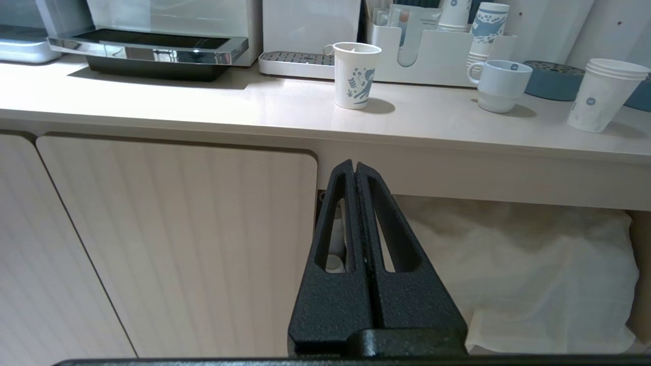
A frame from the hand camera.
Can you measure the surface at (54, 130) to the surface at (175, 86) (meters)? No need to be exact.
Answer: 0.18 meters
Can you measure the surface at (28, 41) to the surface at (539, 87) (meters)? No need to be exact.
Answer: 0.98 meters
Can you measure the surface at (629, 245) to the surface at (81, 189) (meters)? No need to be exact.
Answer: 1.16 meters
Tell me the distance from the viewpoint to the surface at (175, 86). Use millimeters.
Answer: 562 millimeters
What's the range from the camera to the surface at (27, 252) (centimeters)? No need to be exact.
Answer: 60 centimeters
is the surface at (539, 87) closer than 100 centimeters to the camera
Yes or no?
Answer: yes
